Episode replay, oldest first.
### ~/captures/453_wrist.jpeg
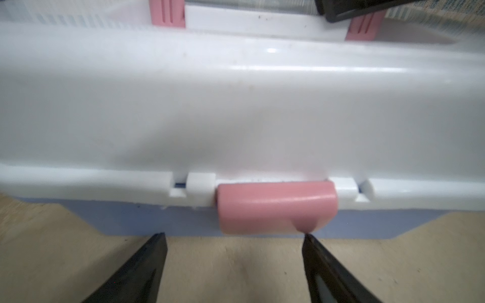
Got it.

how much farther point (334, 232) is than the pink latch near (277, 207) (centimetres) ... 5.7
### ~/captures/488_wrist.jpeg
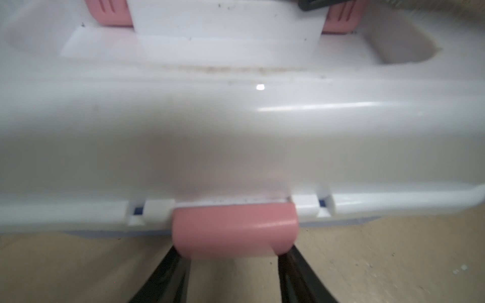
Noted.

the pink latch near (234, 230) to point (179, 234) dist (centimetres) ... 2.0
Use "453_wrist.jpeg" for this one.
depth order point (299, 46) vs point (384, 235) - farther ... point (384, 235)
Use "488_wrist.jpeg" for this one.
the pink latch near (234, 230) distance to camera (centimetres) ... 6.4
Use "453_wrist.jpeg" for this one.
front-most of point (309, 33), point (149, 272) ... point (149, 272)
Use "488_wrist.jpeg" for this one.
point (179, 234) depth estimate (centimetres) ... 6.2
